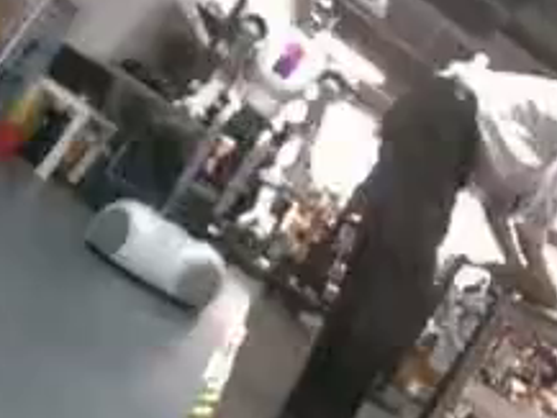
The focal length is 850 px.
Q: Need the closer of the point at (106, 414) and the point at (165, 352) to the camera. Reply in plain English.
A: Weighing the point at (106, 414) against the point at (165, 352) for camera distance, the nearer is the point at (106, 414).
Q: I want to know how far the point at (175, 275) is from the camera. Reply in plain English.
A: Looking through the camera, the point at (175, 275) is about 3.87 metres away.
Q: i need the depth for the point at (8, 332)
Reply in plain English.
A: In camera coordinates, the point at (8, 332) has a depth of 2.18 metres.
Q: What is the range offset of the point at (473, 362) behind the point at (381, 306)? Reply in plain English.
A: With the point at (381, 306) set to zero depth, the point at (473, 362) sits at 1.04 metres.
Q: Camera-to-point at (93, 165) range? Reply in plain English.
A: Looking through the camera, the point at (93, 165) is about 5.94 metres away.
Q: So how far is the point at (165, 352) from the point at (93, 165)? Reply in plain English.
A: Measured point to point, the point at (165, 352) and the point at (93, 165) are 3.17 metres apart.
